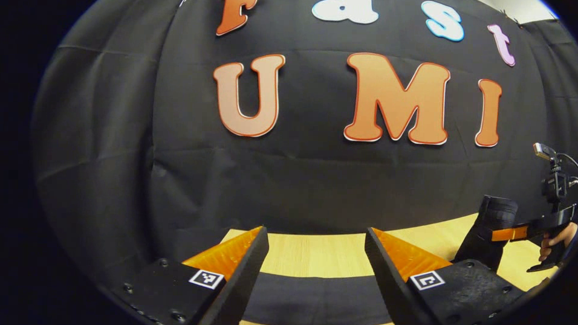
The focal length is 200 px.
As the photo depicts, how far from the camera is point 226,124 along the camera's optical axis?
0.575m

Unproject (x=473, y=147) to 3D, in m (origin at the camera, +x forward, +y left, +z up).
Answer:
(0.452, -0.651, 0.050)

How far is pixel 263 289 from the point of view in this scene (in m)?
0.362

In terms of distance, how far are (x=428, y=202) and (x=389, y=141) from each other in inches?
13.31

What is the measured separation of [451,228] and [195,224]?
0.995 meters

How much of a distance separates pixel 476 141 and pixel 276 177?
28.70 inches

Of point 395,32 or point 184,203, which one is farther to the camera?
point 184,203

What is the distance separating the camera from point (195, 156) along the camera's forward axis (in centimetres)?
61.8

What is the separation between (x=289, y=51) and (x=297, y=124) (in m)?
0.250

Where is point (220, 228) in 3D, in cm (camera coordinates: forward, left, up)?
(69.5, 27.6, -29.6)

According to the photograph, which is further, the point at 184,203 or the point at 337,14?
the point at 184,203

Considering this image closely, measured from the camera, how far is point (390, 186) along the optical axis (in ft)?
1.906

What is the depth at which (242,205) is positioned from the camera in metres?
0.654

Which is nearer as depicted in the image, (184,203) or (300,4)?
(300,4)

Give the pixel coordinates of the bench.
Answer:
(318, 254)

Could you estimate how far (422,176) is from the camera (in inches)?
22.14

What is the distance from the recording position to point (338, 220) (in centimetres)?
62.3

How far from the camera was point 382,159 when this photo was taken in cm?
55.5
